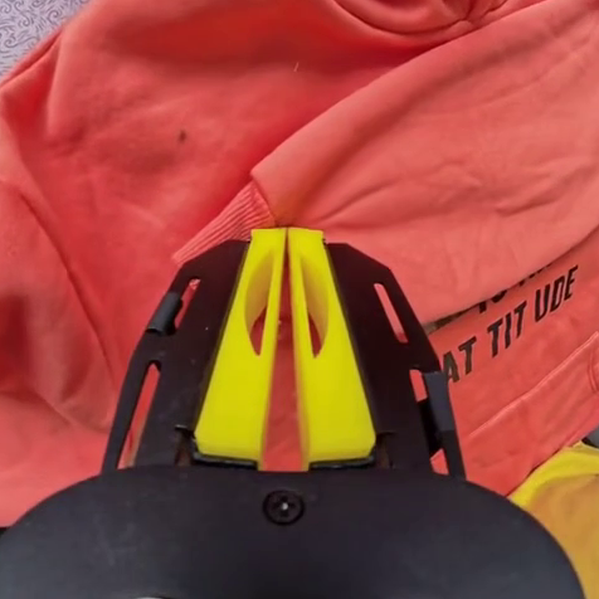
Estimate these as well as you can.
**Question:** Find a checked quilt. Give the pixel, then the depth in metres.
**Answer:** not in view

**Question:** The spot at 451,292 and the spot at 481,93: distance in metres? Digits only.
**Answer:** 0.115

**Question:** How far off is the spot at 228,8 from whoever took this picture in metres? Digits only.
**Answer:** 0.105

**Question:** At which pixel can you see the orange long sleeve hoodie, and how far away, in metres?
**Answer:** 369,79, 0.148 metres

